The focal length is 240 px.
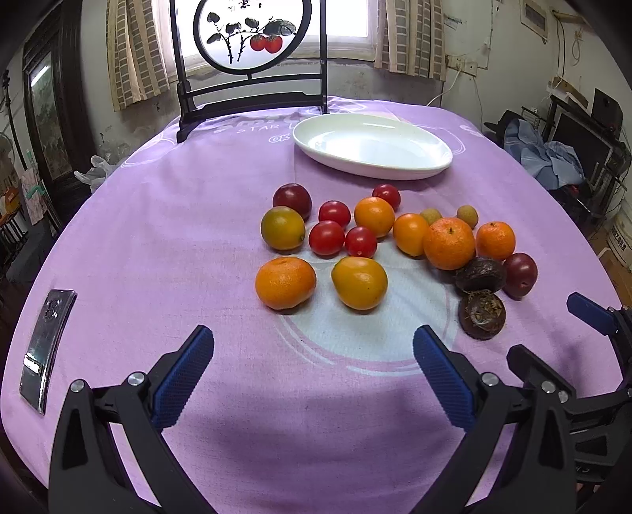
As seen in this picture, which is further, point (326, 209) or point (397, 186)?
point (397, 186)

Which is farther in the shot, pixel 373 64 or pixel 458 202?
pixel 373 64

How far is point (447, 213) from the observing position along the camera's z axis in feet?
0.840

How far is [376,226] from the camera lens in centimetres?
21.1

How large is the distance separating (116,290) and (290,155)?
0.981 feet

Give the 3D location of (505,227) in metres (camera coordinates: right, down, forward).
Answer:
(0.191, -0.033, 0.183)

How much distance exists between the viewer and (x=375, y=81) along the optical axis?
909 mm

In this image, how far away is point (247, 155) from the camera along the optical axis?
354 mm

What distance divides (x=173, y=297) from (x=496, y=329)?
0.265 m

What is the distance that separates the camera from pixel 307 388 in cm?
13.8

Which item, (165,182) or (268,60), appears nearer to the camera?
(165,182)

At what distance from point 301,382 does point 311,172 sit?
0.257m

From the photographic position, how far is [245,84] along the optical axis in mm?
438

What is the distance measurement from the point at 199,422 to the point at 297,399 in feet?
0.225

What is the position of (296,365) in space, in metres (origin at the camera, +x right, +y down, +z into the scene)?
(-0.010, 0.069, 0.149)

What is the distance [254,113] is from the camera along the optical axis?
0.519 meters

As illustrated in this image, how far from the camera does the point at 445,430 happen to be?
109mm
